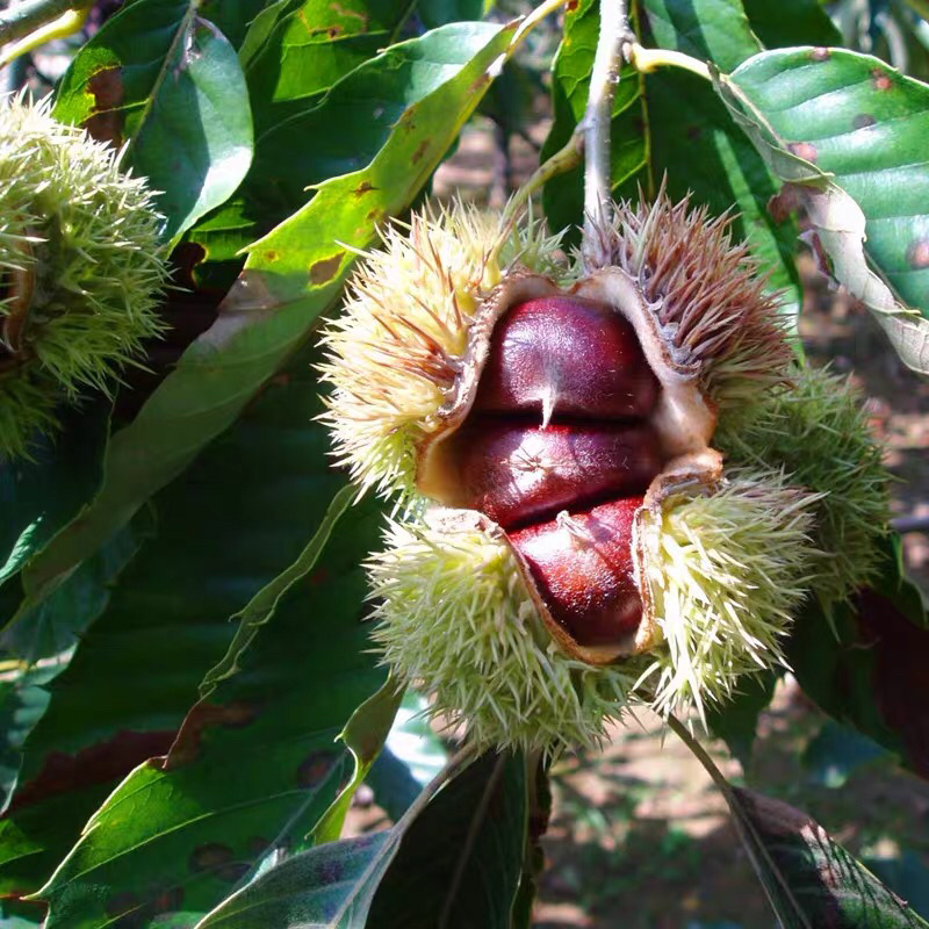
> What depth does the camera see the spiny husk near [682, 519] at? No need to be exact.
About 25 cm from the camera.
> I want to know how far the brown spotted leaf near [290, 274] is from the camera. No need to be exact.
I'd estimate 28 cm.
> the point at [466, 325] further than 50 cm from cam
no
> How far off is the brown spotted leaf near [290, 274] from the spiny husk near [682, 519]? No need to be exact.
It comes to 8 cm.
> What's the depth to the point at [878, 177]? No need to be exact.
About 28 cm from the camera.
